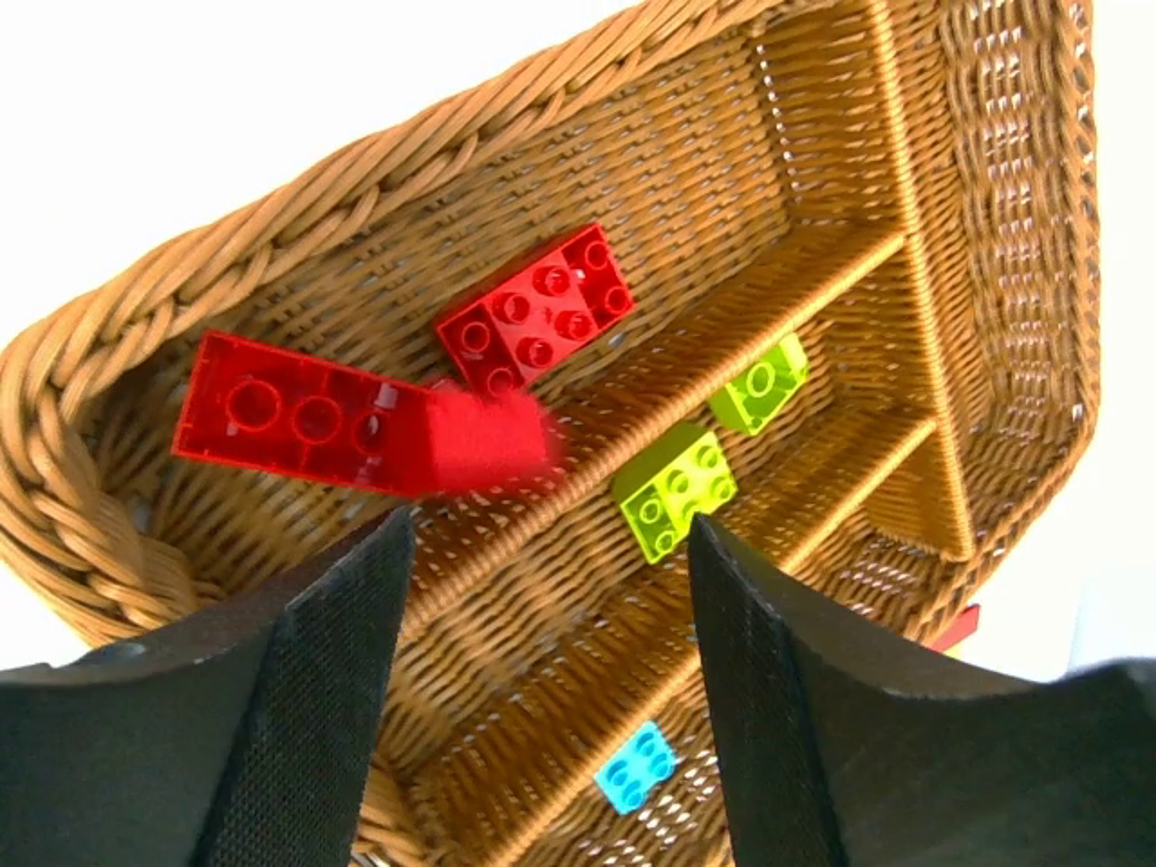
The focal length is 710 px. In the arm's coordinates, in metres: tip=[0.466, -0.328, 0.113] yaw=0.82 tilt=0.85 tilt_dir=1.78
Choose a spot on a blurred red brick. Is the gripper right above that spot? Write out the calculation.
Blurred red brick: pixel (484, 443)
Going straight down, the gripper lands at: (457, 471)
Gap right in the picture ≈ 0.011 m
Gap up in the picture ≈ 0.006 m
Picture right, in the arm's axes = (cos(yaw), sin(yaw)) = (cos(0.82), sin(0.82)) = (0.682, 0.731)
Picture up, in the arm's axes = (-sin(yaw), cos(yaw)) = (-0.731, 0.682)
Move = gap right · picture right + gap up · picture up = 0.011 · (0.682, 0.731) + 0.006 · (-0.731, 0.682) = (0.003, 0.012) m
Goal = tip + move = (0.466, -0.328) + (0.003, 0.012) = (0.469, -0.316) m
Length of the move = √(0.003² + 0.012²) = 0.012 m
Lined up (within 0.02 m)? 0.012 < 0.02, so yes
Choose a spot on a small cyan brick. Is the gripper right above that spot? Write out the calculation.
Small cyan brick: pixel (633, 768)
Going straight down, the gripper lands at: (457, 471)
Gap right in the picture ≈ 0.084 m
Gap up in the picture ≈ -0.142 m
Picture right, in the arm's axes = (cos(yaw), sin(yaw)) = (cos(0.82), sin(0.82)) = (0.682, 0.731)
Picture up, in the arm's axes = (-sin(yaw), cos(yaw)) = (-0.731, 0.682)
Move = gap right · picture right + gap up · picture up = 0.084 · (0.682, 0.731) + (-0.142) · (-0.731, 0.682) = (0.161, -0.035) m
Goal = tip + move = (0.466, -0.328) + (0.161, -0.035) = (0.627, -0.363) m
Length of the move = √(0.161² + (-0.035)²) = 0.165 m
Lined up (within 0.02 m)? 0.165 ≥ 0.02, so no
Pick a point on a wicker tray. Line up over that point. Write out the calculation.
Wicker tray: pixel (109, 362)
Going straight down, the gripper lands at: (457, 471)
Gap right in the picture ≈ -0.075 m
Gap up in the picture ≈ 0.034 m
Picture right, in the arm's axes = (cos(yaw), sin(yaw)) = (cos(0.82), sin(0.82)) = (0.682, 0.731)
Picture up, in the arm's axes = (-sin(yaw), cos(yaw)) = (-0.731, 0.682)
Move = gap right · picture right + gap up · picture up = -0.075 · (0.682, 0.731) + 0.034 · (-0.731, 0.682) = (-0.076, -0.032) m
Goal = tip + move = (0.466, -0.328) + (-0.076, -0.032) = (0.390, -0.360) m
Length of the move = √((-0.076)² + (-0.032)²) = 0.082 m
Already lined up (within 0.02 m)? 0.082 ≥ 0.02, so no
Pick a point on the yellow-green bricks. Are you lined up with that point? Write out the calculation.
Yellow-green bricks: pixel (678, 492)
Going straight down, the gripper lands at: (457, 471)
Gap right in the picture ≈ 0.100 m
Gap up in the picture ≈ -0.028 m
Picture right, in the arm's axes = (cos(yaw), sin(yaw)) = (cos(0.82), sin(0.82)) = (0.682, 0.731)
Picture up, in the arm's axes = (-sin(yaw), cos(yaw)) = (-0.731, 0.682)
Move = gap right · picture right + gap up · picture up = 0.100 · (0.682, 0.731) + (-0.028) · (-0.731, 0.682) = (0.089, 0.054) m
Goal = tip + move = (0.466, -0.328) + (0.089, 0.054) = (0.555, -0.274) m
Length of the move = √(0.089² + 0.054²) = 0.104 m
Lined up (within 0.02 m)? 0.104 ≥ 0.02, so no
